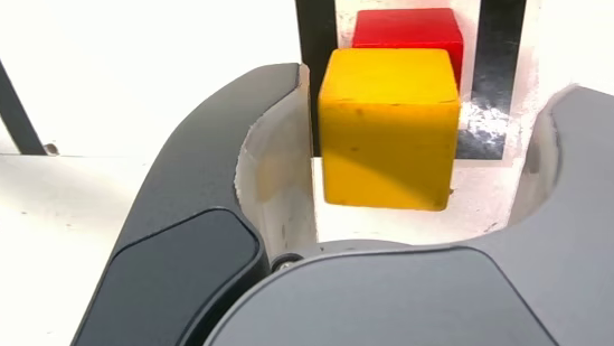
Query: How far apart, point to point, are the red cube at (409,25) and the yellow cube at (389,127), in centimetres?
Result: About 6.2 centimetres
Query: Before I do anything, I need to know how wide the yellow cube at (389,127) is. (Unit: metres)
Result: About 0.040 metres
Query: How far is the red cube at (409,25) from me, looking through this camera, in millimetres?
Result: About 173 millimetres
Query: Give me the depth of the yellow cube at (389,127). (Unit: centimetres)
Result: About 12.7 centimetres
